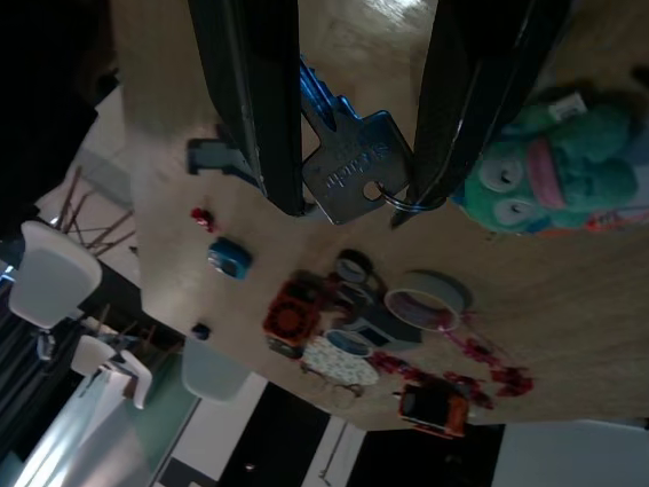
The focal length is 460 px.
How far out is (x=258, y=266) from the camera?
61.6cm

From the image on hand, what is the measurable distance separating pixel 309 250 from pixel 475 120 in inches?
17.82

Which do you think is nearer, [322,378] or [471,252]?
[471,252]

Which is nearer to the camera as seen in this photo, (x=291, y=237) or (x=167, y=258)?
(x=291, y=237)

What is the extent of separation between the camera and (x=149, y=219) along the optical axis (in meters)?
0.637

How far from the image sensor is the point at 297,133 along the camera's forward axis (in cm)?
8.1

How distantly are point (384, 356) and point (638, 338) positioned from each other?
0.344m

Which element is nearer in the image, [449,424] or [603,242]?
[603,242]

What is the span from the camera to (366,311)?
1.718 ft

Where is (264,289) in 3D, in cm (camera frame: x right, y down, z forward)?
(-8.8, 6.8, 66.8)

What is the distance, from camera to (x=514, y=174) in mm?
275

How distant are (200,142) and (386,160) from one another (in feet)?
1.089

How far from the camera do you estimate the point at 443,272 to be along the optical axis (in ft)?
1.500

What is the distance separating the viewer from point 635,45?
9.19 inches

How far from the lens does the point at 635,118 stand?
10.22 inches

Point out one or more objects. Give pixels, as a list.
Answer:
- small ring [400, 203]

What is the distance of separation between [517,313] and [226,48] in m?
0.457

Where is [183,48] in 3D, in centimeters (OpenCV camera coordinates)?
(-10.9, -15.1, 35.6)
